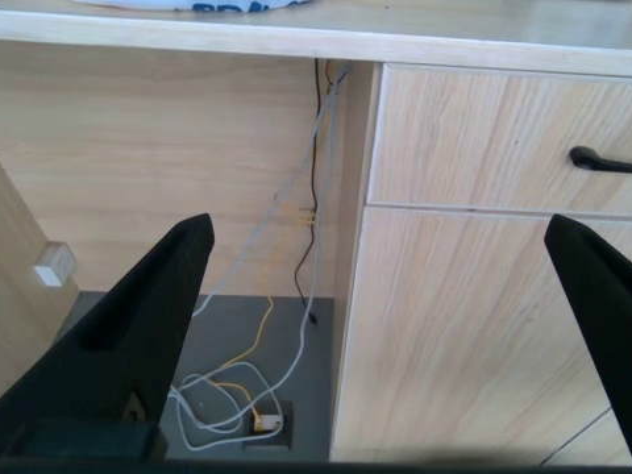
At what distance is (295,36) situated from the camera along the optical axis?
0.280 meters

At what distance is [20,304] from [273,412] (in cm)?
59.4

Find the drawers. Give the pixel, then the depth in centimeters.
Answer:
(524, 132), 31.6 centimeters

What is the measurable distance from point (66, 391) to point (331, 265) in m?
0.992

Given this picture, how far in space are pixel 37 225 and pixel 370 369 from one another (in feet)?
2.734

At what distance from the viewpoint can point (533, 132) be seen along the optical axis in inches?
12.42

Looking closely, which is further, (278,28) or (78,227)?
(78,227)

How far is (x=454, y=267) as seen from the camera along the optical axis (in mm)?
419

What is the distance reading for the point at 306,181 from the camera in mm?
871

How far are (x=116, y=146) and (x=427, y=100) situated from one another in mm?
712

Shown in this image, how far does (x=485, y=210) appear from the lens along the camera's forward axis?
1.198ft

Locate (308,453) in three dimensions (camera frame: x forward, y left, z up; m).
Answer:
(0.941, 0.015, -0.481)

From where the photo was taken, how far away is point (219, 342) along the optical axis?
108.6 centimetres

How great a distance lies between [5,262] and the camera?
2.984 feet

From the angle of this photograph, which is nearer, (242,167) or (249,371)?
(242,167)

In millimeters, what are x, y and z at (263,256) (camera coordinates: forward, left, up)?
(1053, 123, -49)

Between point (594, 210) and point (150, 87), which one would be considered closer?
point (594, 210)

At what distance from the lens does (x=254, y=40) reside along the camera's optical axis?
0.928 feet
